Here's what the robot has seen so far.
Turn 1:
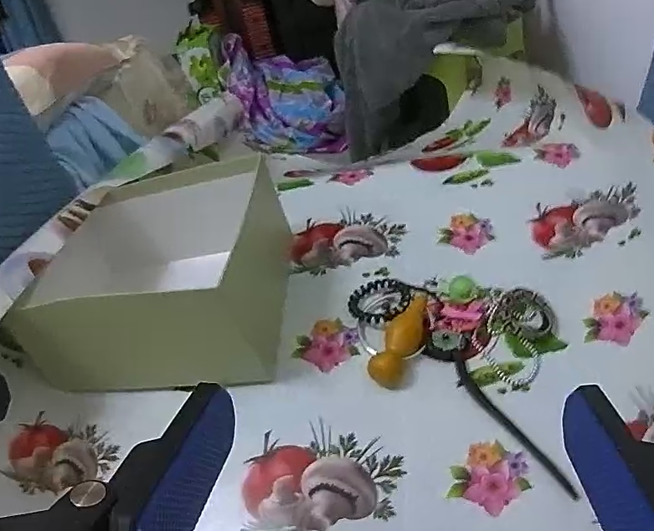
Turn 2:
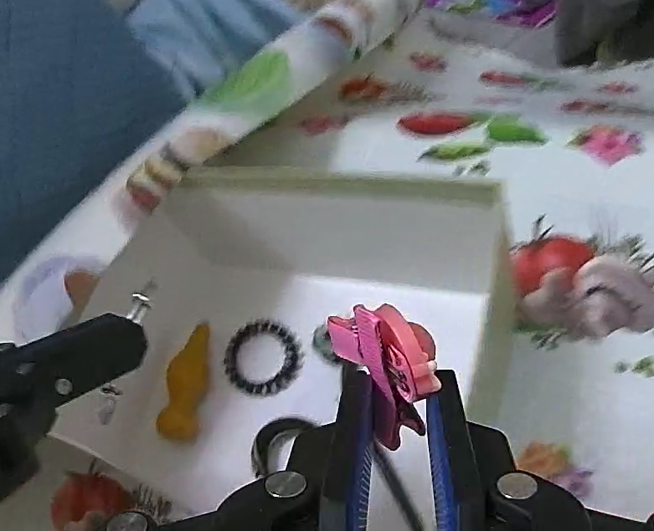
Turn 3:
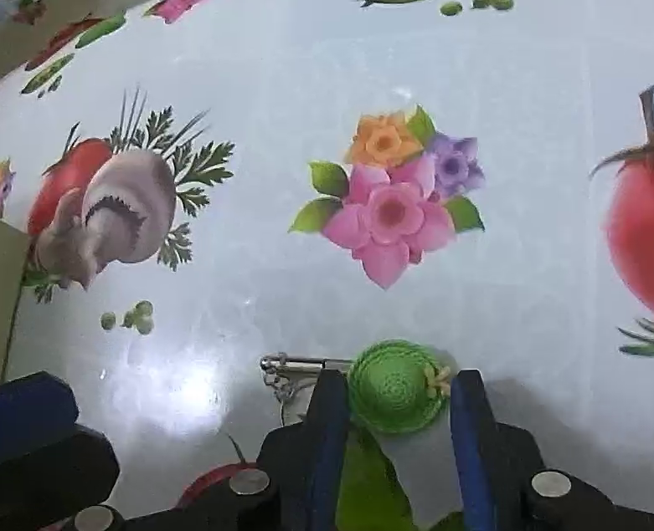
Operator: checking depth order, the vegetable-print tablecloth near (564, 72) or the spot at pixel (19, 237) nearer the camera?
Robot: the vegetable-print tablecloth near (564, 72)
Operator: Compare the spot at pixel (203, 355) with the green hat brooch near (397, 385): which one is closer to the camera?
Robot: the green hat brooch near (397, 385)
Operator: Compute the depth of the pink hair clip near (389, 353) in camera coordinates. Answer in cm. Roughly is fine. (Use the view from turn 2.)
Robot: 12 cm
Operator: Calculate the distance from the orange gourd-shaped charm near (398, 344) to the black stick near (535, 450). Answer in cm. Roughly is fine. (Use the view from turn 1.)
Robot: 13 cm
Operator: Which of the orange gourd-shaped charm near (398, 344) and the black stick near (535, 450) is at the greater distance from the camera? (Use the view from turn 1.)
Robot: the orange gourd-shaped charm
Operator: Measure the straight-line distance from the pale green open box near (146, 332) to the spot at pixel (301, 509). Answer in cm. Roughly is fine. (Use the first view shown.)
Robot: 18 cm
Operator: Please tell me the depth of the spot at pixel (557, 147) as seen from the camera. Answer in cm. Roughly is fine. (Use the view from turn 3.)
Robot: 13 cm
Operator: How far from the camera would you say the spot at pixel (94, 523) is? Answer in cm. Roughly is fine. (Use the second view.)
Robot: 30 cm
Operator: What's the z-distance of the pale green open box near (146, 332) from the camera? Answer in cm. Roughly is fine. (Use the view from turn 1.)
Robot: 38 cm
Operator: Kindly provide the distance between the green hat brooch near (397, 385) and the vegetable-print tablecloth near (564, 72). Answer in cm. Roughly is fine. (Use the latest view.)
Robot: 11 cm
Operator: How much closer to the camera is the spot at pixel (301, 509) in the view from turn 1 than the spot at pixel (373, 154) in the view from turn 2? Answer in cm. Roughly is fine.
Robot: 6 cm
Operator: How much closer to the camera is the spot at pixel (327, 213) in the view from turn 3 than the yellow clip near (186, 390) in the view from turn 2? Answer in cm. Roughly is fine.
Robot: 17 cm
